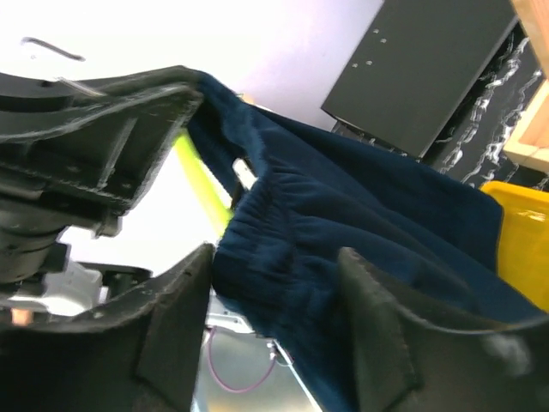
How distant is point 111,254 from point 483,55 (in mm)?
888

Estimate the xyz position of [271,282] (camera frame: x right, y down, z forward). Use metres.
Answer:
(-0.002, 0.028, 0.130)

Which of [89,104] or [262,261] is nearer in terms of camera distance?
[262,261]

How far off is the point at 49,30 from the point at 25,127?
0.59 m

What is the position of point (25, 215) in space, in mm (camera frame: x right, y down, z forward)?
(-144, 4, 189)

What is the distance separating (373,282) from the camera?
9.5cm

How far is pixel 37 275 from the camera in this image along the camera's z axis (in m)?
0.31

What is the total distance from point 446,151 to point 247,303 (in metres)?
0.59

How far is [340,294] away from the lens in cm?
11.1

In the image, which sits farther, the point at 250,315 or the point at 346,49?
the point at 346,49

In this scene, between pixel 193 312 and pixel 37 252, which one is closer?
pixel 193 312

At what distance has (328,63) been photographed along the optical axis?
0.84 metres

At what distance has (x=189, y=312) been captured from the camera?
0.291ft

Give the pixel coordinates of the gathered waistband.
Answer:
[283, 232]

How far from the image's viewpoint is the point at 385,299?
0.286 ft

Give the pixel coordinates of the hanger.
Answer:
[202, 192]

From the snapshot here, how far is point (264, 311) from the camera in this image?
12.7 centimetres

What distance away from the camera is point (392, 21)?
71.2 centimetres

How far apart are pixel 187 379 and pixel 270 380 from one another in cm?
74.7
